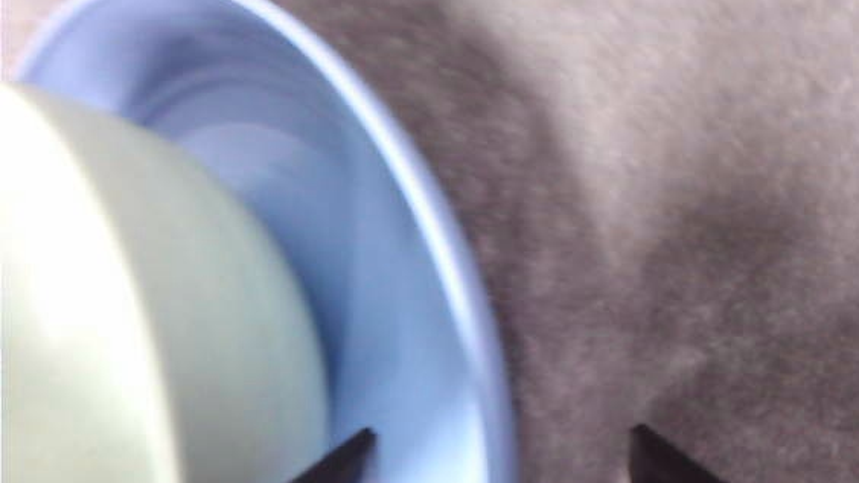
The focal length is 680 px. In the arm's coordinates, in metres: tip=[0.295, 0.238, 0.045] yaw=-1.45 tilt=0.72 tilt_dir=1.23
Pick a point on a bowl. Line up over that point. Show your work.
Bowl: pixel (124, 381)
Going straight down, the gripper lands at: (508, 449)
Error right in the image ≈ -0.109 m
Error up in the image ≈ -0.001 m
Image right, in the arm's axes = (cos(yaw), sin(yaw)) = (cos(-1.45), sin(-1.45)) = (0.121, -0.993)
Image up, in the arm's axes = (-sin(yaw), cos(yaw)) = (0.993, 0.121)
Move = error right × image right + error up × image up = -0.109 × (0.121, -0.993) + (-0.001) × (0.993, 0.121) = (-0.014, 0.108) m
Goal = tip + move = (0.295, 0.238) + (-0.014, 0.108) = (0.281, 0.346) m
Length of the move = √((-0.014)² + 0.108²) = 0.109 m
Lined up already (within 0.02 m)? 0.109 ≥ 0.02, so no
